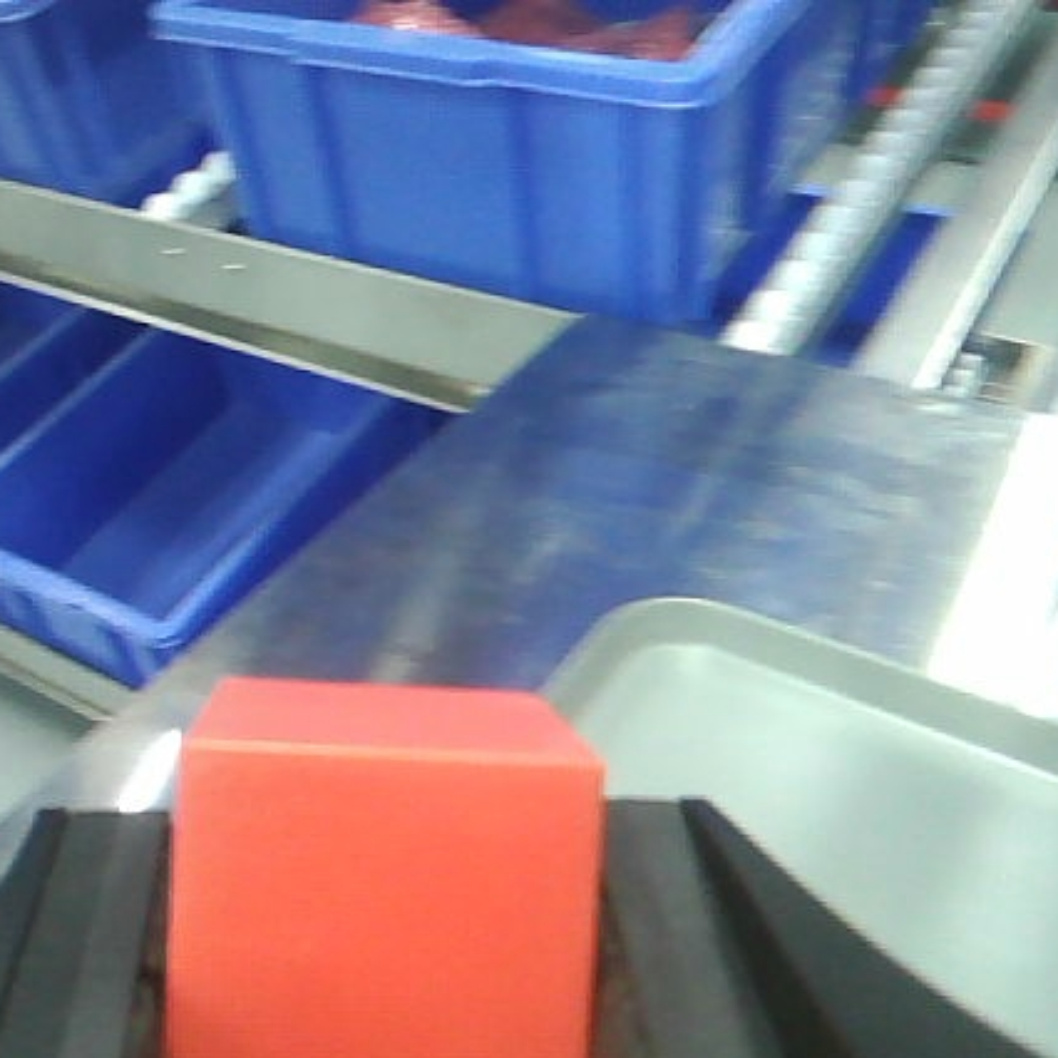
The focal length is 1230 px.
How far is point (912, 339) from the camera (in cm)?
62.8
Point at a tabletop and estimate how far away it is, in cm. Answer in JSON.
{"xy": [644, 475], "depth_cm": 54.0}
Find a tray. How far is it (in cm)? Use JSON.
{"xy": [917, 823], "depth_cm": 37.4}
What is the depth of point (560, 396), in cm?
60.2
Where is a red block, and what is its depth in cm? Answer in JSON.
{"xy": [383, 922], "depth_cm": 10.2}
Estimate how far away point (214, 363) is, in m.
1.483
